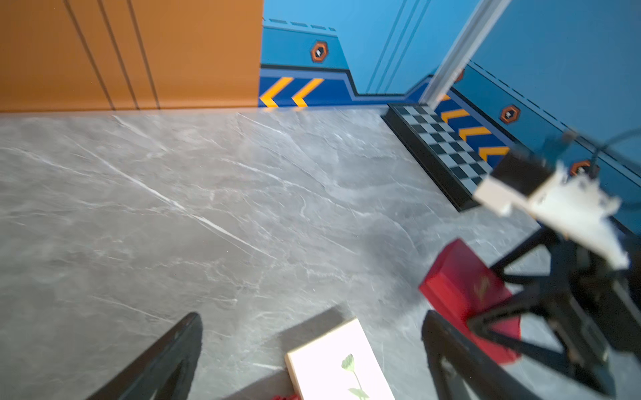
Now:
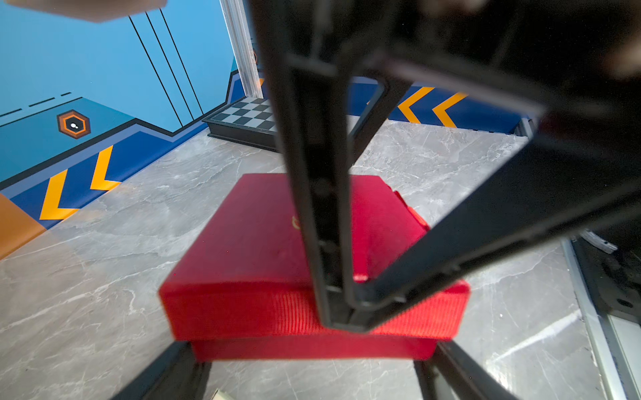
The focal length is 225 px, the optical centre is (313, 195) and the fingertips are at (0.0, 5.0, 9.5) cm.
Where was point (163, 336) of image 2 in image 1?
[317, 248]
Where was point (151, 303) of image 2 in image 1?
[314, 220]
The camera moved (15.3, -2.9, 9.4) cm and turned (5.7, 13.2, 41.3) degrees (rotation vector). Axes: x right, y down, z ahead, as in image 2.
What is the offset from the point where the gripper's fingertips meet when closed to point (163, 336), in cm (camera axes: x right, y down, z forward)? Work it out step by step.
Match in image 1: (317, 248)
Lens distortion: small
With the camera's turn undone = (317, 248) rotated by (-5.7, -13.2, -41.3) degrees = (312, 272)
Shift in x = 312 - 163 = 149 px
Pixels from centre = 312 - 313 = -1 px
Depth = (focal length * move right - pixels from centre * move ahead) / shift = (225 * 15.3 - (-1) * 9.4) / 149 = (3442.5 - (-9.4)) / 149 = 3451.9 / 149 = 23.2 cm
Right of the camera ≈ -15.5 cm
Down from the camera ≈ 13.6 cm
From the fingertips = (right, down, depth) - fingertips = (-15.5, 13.6, 23.2) - (0.0, 5.0, 9.5) = (-15.5, 8.6, 13.7) cm
Between the fingers? no
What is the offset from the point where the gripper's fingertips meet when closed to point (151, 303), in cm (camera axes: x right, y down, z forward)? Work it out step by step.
Match in image 1: (314, 220)
Lens distortion: small
With the camera's turn undone = (314, 220) rotated by (-5.7, -13.2, -41.3) degrees = (290, 253)
Shift in x = 290 - 151 = 139 px
Pixels from centre = 290 - 313 = -23 px
Depth = (focal length * move right - pixels from centre * move ahead) / shift = (225 * 15.3 - (-23) * 9.4) / 139 = (3442.5 - (-216.2)) / 139 = 3658.7 / 139 = 26.3 cm
Right of the camera ≈ -19.0 cm
Down from the camera ≈ 11.9 cm
From the fingertips = (right, down, depth) - fingertips = (-19.0, 11.9, 26.3) - (0.0, 5.0, 9.5) = (-19.0, 6.9, 16.8) cm
Between the fingers? no
